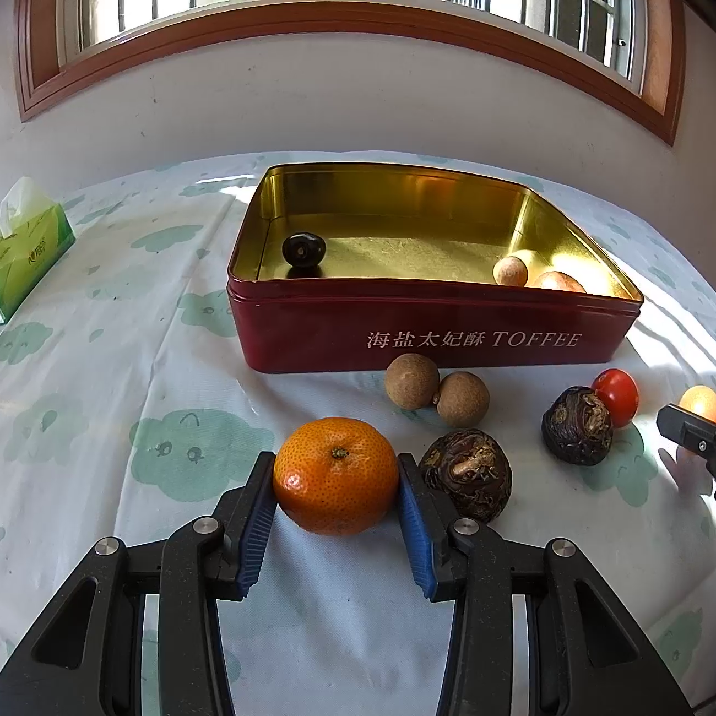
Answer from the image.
Prompt: Would a ruler show the dark cherry as wider than 40 millimetres?
Response: nope

Prompt: the mandarin vs the cloud-printed tabletop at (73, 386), which is further away
Tell me briefly.
Response: Farther: the cloud-printed tabletop

Prompt: Depth comparison between the dark cherry and the red toffee tin: which is farther? Tell me briefly.
Response: Probably the dark cherry.

